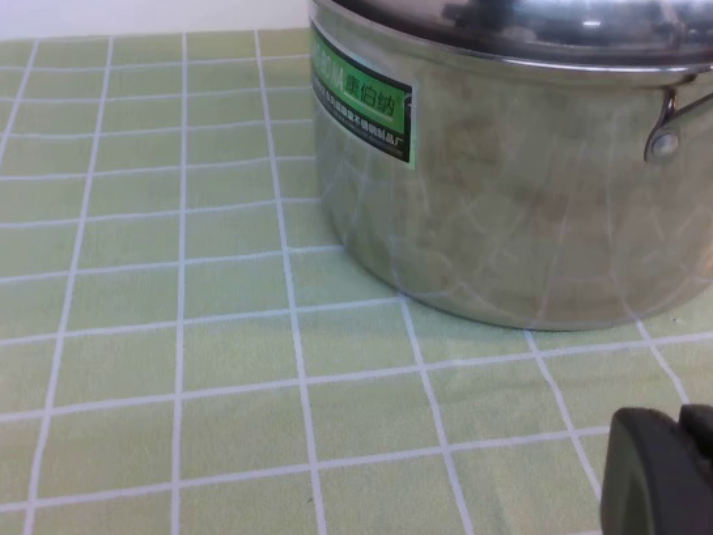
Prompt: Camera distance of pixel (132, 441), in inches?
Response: 12.0in

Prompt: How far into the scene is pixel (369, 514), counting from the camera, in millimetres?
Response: 279mm

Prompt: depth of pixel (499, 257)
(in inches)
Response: 12.7in

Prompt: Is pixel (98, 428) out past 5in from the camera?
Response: yes

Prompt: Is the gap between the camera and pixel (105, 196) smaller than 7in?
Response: no

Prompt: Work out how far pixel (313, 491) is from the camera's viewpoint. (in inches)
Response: 11.3in

